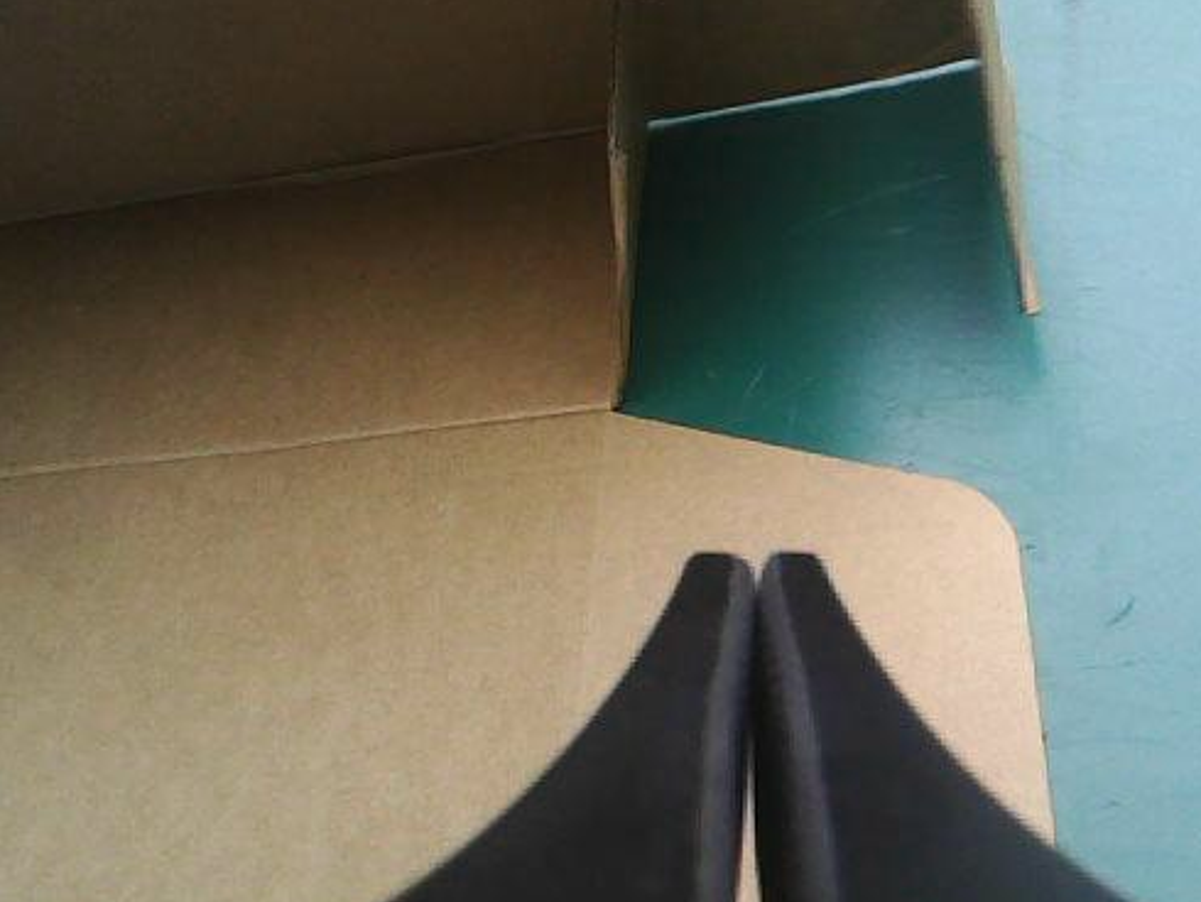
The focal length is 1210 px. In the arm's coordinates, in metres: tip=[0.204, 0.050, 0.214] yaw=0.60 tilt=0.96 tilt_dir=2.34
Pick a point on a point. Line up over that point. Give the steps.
Point: pixel (758, 589)
Going straight down, the gripper lands at: (913, 874)
Offset right in the image: about 0.004 m
Offset up in the image: about -0.001 m
Image right, in the arm's axes = (cos(yaw), sin(yaw)) = (cos(0.60), sin(0.60)) = (0.825, 0.565)
Image up, in the arm's axes = (-sin(yaw), cos(yaw)) = (-0.565, 0.825)
Move = offset right * image right + offset up * image up = 0.004 * (0.825, 0.565) + (-0.001) * (-0.565, 0.825) = (0.004, 0.001) m
Goal = tip + move = (0.204, 0.050) + (0.004, 0.001) = (0.208, 0.051) m
Length of the move = sqrt(0.004^2 + 0.001^2) = 0.004 m
Lined up before the move (within 0.02 m)? 0.004 < 0.02, so yes
